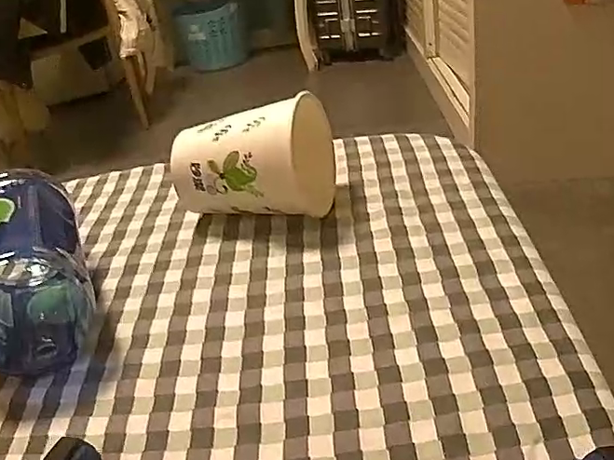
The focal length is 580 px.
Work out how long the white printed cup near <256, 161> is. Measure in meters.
I'd guess 0.095 m.
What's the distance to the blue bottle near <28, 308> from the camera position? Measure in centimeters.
Its depth is about 22.5 cm.
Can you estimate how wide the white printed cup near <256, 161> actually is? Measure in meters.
I'd put it at 0.057 m.
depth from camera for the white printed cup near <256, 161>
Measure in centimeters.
29.6 cm from the camera.
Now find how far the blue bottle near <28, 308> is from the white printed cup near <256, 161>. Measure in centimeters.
Around 13.8 cm.
